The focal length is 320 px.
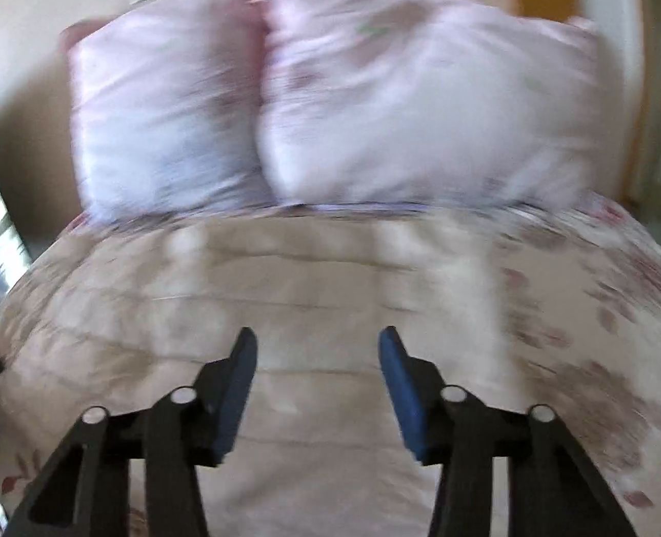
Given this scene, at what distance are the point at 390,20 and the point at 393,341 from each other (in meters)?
0.420

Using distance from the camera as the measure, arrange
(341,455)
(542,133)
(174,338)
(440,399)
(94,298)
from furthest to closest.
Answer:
(542,133) → (94,298) → (174,338) → (341,455) → (440,399)

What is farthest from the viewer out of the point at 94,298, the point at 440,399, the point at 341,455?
the point at 94,298

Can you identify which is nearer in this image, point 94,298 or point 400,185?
point 94,298

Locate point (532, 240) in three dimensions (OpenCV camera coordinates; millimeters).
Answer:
(256, -33, 341)

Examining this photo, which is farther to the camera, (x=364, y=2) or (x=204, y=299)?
(x=364, y=2)

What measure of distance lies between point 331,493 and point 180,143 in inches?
18.46

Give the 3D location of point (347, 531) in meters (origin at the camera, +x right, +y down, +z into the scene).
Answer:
(0.010, 0.128, 0.114)

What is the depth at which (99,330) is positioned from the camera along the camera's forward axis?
24.0cm

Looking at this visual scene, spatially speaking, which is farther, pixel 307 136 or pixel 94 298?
pixel 307 136

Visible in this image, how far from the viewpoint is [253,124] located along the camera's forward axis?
42.1 cm

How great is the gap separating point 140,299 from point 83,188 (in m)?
0.414

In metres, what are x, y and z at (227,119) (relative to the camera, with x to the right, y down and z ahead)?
(-0.146, -0.214, 0.403)

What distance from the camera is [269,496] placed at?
0.431 feet

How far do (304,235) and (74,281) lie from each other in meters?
0.296

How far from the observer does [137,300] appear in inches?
10.29

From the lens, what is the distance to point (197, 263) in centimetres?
27.1

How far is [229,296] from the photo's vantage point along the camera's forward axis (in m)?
0.257

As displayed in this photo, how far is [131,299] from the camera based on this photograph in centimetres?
26.3

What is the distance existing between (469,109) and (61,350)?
52.8 centimetres

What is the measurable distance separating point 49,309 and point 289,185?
1.163 feet

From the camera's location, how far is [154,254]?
288 millimetres

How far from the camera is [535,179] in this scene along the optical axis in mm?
362
